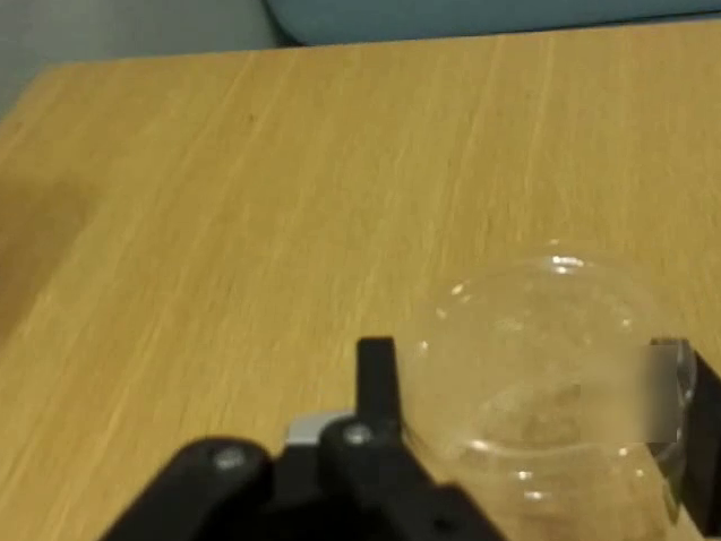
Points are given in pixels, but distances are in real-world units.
Query: The spot at (x=462, y=529) from the spot at (x=281, y=41), distance?
Result: 37.9 inches
Query: Okay, the spot at (x=180, y=505) versus the spot at (x=594, y=147): which one's closer to the camera?
Result: the spot at (x=180, y=505)
Query: Depth to the spot at (x=462, y=529), please.
Result: 3.7 inches
Query: Do you think the spot at (x=281, y=41) or the spot at (x=11, y=88) is closer to the camera?
Result: the spot at (x=11, y=88)
